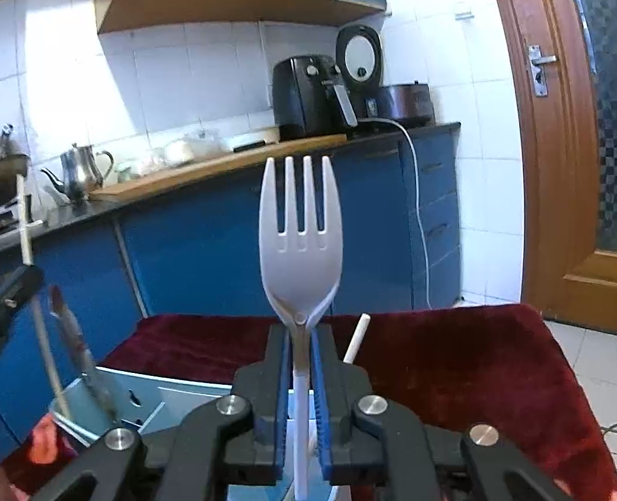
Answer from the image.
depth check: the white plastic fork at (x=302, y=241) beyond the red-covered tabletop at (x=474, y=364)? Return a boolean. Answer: False
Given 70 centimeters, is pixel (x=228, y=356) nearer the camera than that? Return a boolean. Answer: True
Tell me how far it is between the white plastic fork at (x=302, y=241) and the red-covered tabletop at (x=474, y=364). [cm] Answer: 30.6
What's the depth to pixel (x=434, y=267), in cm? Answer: 134.5
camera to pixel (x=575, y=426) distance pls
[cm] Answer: 21.4
